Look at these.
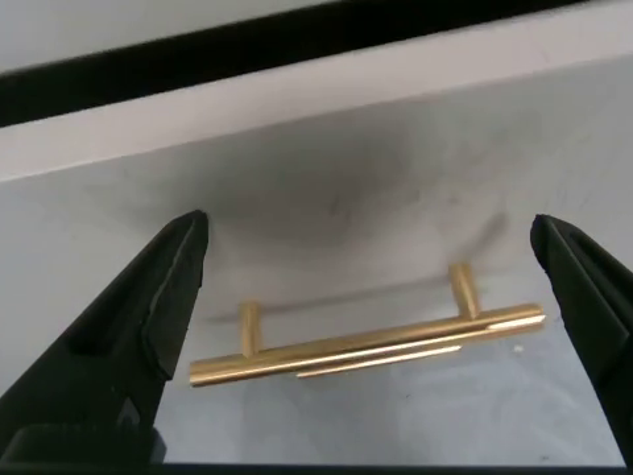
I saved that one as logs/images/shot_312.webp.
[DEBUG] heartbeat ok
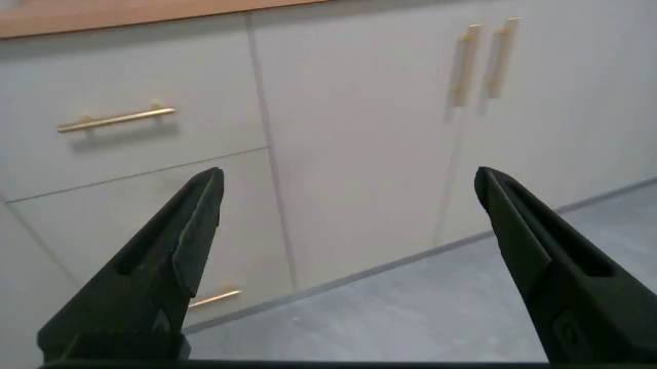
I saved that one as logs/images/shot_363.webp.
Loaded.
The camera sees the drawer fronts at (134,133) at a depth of 0.489 m.
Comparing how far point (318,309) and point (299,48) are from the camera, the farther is point (318,309).
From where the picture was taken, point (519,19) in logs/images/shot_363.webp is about 0.579 m away.
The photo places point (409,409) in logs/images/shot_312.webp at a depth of 0.528 m.
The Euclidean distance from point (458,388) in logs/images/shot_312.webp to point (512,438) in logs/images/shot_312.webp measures 0.088 m.
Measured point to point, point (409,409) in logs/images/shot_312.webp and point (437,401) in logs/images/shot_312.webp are 0.035 m apart.
